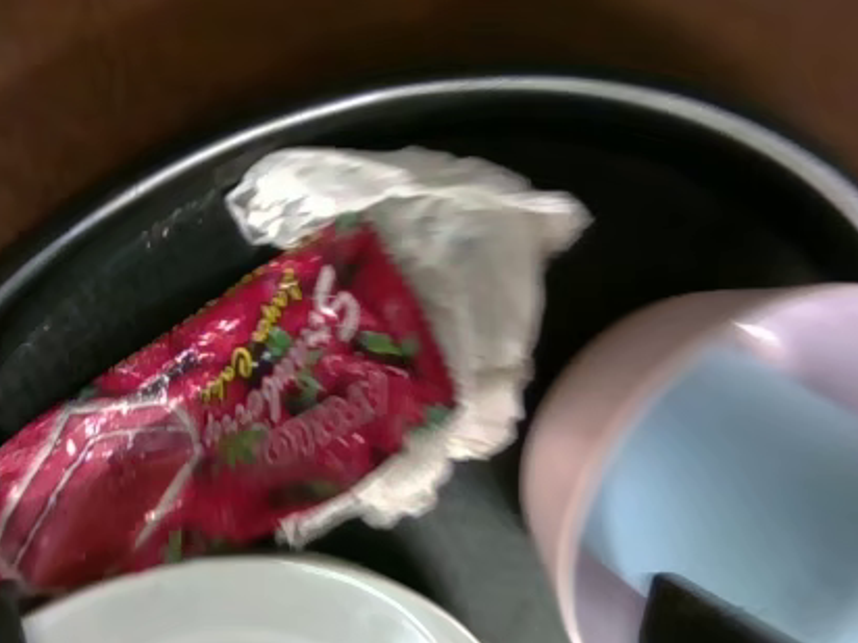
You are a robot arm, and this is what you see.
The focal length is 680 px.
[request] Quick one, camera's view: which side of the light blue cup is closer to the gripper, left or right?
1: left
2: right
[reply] 1
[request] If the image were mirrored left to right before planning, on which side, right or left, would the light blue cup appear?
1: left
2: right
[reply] 1
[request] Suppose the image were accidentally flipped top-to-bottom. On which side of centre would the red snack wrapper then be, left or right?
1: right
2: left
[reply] 2
